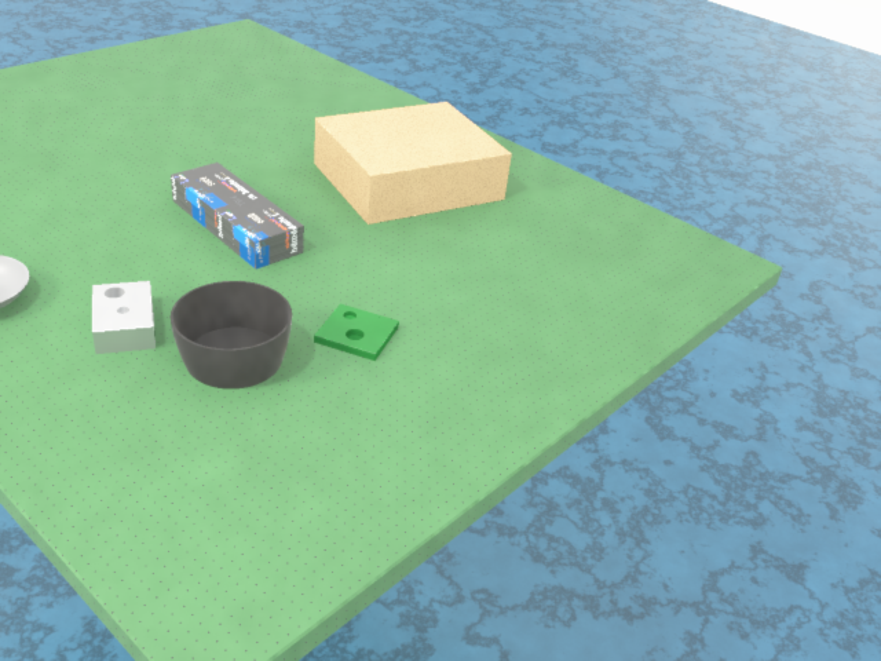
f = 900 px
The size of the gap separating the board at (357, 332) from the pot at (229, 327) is 3.3 centimeters.
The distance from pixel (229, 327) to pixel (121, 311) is 11.0 centimeters.
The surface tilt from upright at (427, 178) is 0°.
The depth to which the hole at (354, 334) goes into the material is 0.9 centimeters.
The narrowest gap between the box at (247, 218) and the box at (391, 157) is 10.9 centimeters.
